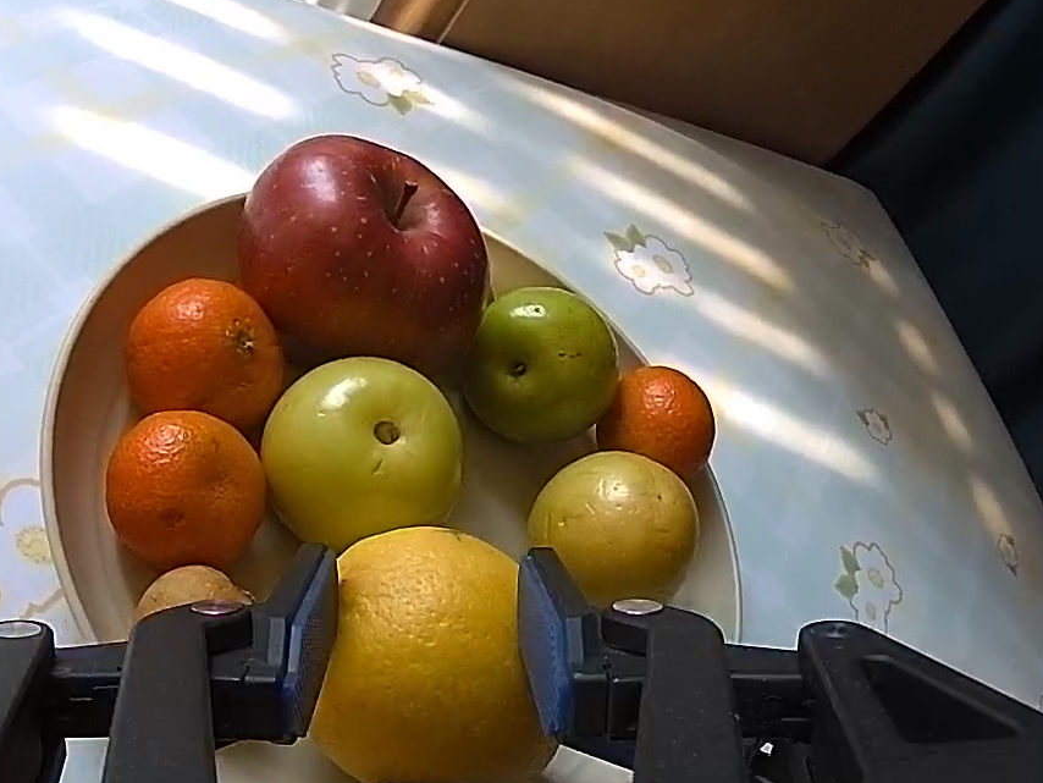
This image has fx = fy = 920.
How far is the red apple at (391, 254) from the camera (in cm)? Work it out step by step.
Real size ≈ 6.3 cm
Edges: (241, 229), (486, 271)
Size in the image = √((486 - 241)² + (271 - 229)²) = 249 px
Depth = focal length · real size / size in the image = 920 · 6.3 / 249 = 23.3 cm
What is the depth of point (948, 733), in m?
0.075
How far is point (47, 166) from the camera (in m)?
0.258
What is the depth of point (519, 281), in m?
0.292
